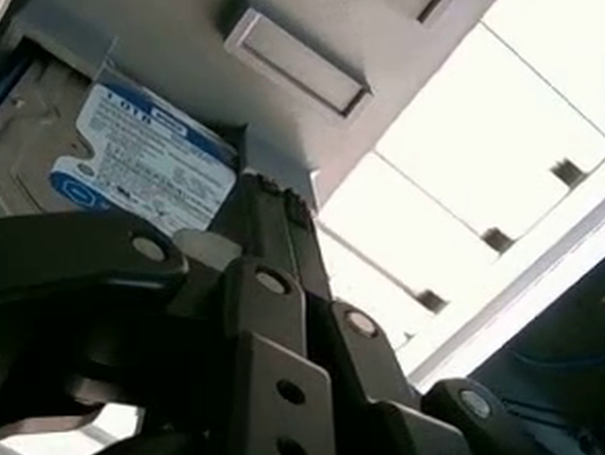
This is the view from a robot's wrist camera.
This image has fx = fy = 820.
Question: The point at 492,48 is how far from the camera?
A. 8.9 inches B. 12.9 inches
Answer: B.

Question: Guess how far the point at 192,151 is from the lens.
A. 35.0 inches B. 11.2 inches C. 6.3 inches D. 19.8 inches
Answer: B.

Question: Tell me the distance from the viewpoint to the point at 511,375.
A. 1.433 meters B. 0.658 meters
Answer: A.

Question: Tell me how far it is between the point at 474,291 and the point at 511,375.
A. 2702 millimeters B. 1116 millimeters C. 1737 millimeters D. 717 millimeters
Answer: B.

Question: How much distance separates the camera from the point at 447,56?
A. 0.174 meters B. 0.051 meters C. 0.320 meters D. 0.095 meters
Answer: C.

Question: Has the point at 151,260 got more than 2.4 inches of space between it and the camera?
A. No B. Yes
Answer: B.

